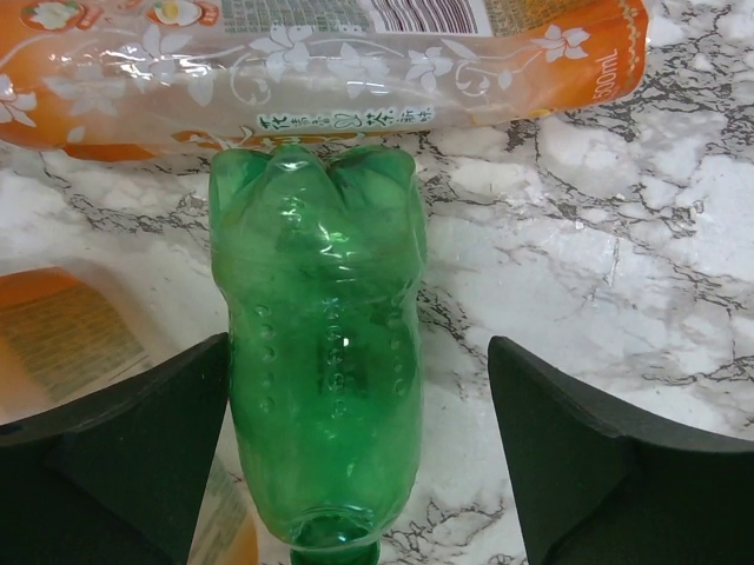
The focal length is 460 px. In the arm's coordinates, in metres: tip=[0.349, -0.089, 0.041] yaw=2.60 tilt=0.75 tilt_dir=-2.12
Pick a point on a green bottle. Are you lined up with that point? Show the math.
Green bottle: at (321, 241)
Going straight down, the gripper lands at: (360, 346)
Error right in the picture ≈ -0.007 m
Error up in the picture ≈ 0.034 m
Picture right, in the arm's axes = (cos(yaw), sin(yaw)) = (cos(2.60), sin(2.60)) = (-0.857, 0.516)
Picture up, in the arm's axes = (-sin(yaw), cos(yaw)) = (-0.516, -0.857)
Move = error right · picture right + error up · picture up = -0.007 · (-0.857, 0.516) + 0.034 · (-0.516, -0.857) = (-0.012, -0.033) m
Goal = tip + move = (0.349, -0.089) + (-0.012, -0.033) = (0.337, -0.122) m
Distance to move = √((-0.012)² + (-0.033)²) = 0.035 m
Lined up (within 0.02 m)? 0.035 ≥ 0.02, so no
